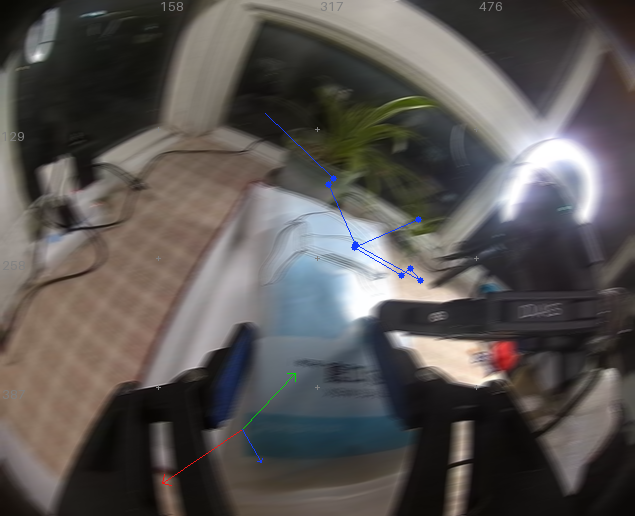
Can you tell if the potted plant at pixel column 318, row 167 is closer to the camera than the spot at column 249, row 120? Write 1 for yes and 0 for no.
1
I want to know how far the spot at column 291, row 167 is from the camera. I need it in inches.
15.5 inches
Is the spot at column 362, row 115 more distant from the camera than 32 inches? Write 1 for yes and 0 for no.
0
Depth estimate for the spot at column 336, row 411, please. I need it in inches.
4.0 inches
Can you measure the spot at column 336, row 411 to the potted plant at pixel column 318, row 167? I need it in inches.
13.6 inches
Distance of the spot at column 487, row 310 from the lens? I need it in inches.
3.4 inches
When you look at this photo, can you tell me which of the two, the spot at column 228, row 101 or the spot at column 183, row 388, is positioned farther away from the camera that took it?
the spot at column 228, row 101
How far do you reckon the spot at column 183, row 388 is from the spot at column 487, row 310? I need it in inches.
4.9 inches
